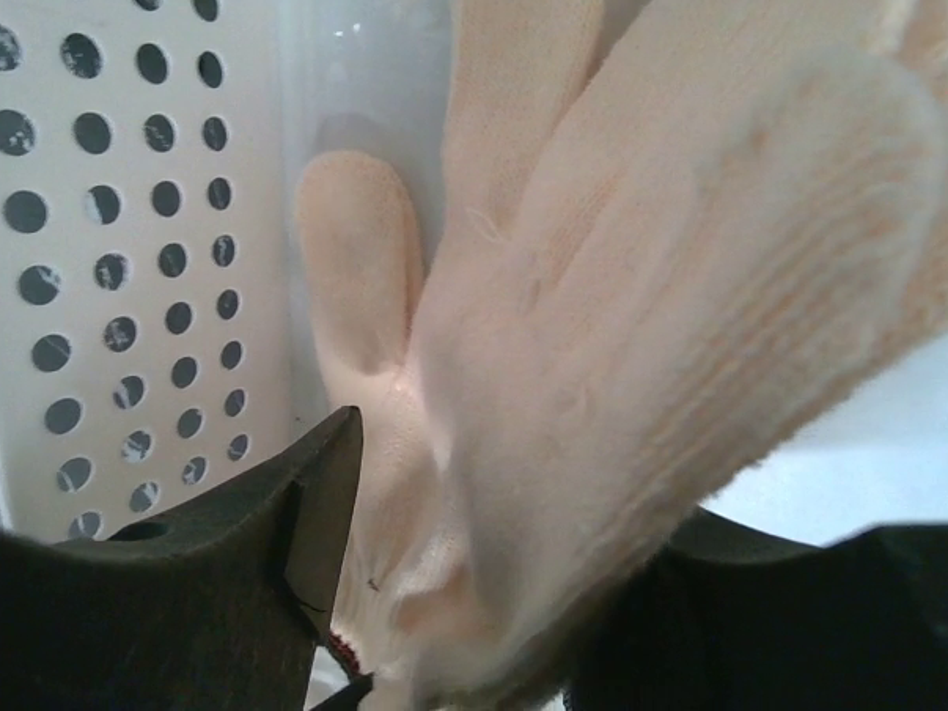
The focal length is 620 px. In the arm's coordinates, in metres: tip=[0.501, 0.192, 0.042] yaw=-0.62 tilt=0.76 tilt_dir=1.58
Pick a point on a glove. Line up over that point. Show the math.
Glove: at (700, 238)
Where the gripper would land: (445, 421)
Gap right in the image ≈ 0.059 m
Gap up in the image ≈ 0.050 m
Image right, in the arm's axes = (cos(yaw), sin(yaw)) = (cos(-0.62), sin(-0.62)) = (0.814, -0.581)
Image up, in the arm's axes = (-sin(yaw), cos(yaw)) = (0.581, 0.814)
Move = gap right × image right + gap up × image up = 0.059 × (0.814, -0.581) + 0.050 × (0.581, 0.814) = (0.077, 0.006) m
Goal = tip + move = (0.501, 0.192) + (0.077, 0.006) = (0.578, 0.198) m
Distance to move = √(0.077² + 0.006²) = 0.077 m
Lined up before the move (within 0.02 m)? 0.077 ≥ 0.02, so no
